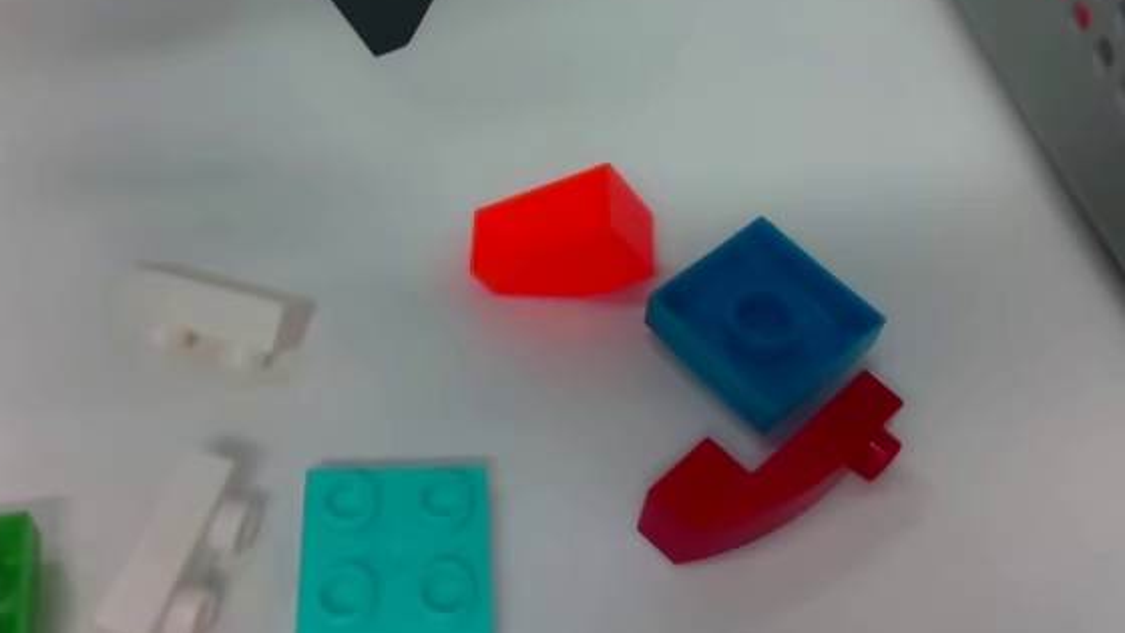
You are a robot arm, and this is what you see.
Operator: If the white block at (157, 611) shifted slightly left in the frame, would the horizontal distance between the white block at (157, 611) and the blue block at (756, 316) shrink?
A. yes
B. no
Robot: B. no
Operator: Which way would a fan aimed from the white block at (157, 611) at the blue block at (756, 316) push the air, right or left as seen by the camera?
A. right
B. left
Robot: A. right
